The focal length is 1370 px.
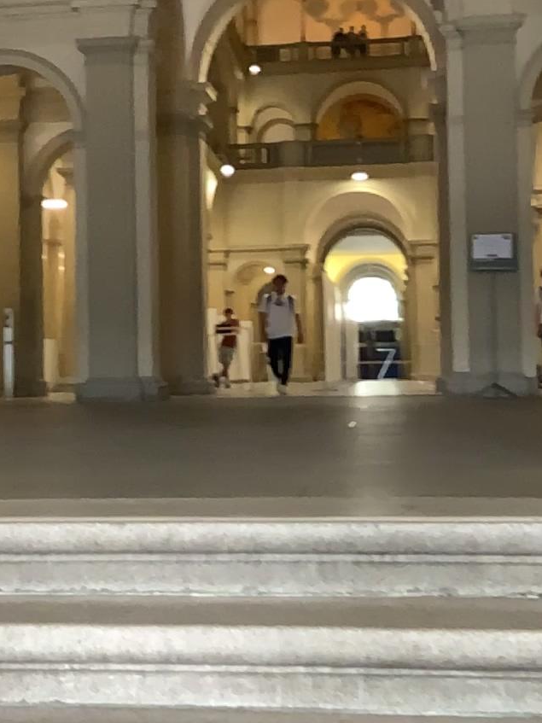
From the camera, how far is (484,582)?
2567mm

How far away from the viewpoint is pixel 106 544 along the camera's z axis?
2.74m

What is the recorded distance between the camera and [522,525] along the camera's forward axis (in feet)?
8.67

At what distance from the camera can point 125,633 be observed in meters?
2.53

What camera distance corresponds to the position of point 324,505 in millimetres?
2926

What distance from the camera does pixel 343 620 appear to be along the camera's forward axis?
2578 millimetres
